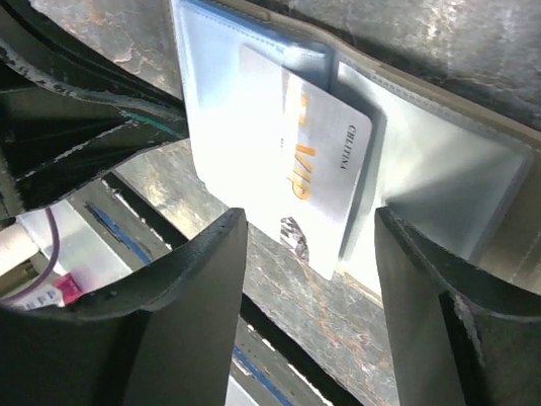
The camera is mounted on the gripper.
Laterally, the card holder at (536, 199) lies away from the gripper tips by 5.9 centimetres right.
